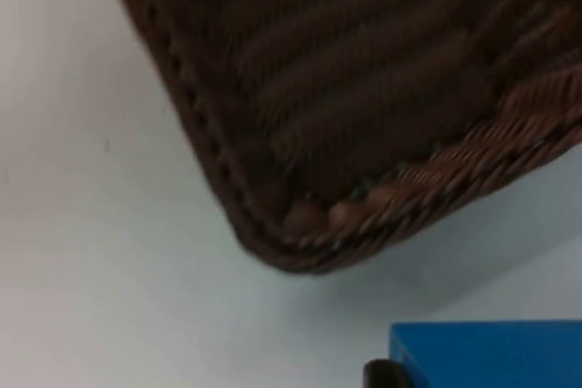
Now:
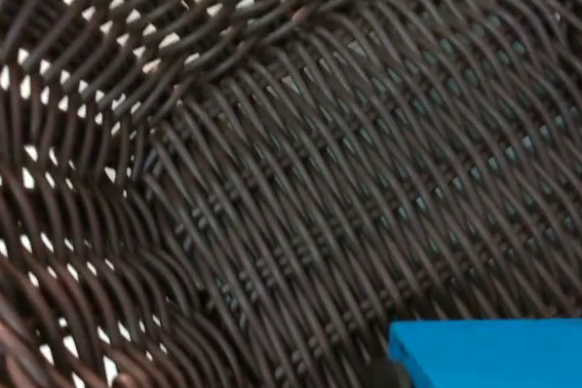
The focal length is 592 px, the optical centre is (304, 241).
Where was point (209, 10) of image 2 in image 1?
out of view
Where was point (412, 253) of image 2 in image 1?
out of view
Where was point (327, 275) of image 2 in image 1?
out of view
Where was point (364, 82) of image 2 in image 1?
out of view
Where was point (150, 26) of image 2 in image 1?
out of view
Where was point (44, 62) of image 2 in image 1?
out of view
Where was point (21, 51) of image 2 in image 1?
out of view
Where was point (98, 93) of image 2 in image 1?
out of view
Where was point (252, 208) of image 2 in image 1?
out of view
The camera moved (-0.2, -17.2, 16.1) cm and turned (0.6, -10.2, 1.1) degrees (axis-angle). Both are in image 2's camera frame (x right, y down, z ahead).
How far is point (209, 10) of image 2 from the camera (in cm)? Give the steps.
Same point in image 1: out of view, so can't triangulate
Depth ≈ 15.5 cm
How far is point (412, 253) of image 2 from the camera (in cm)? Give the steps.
Same point in image 1: out of view, so can't triangulate
Depth ≈ 15.4 cm
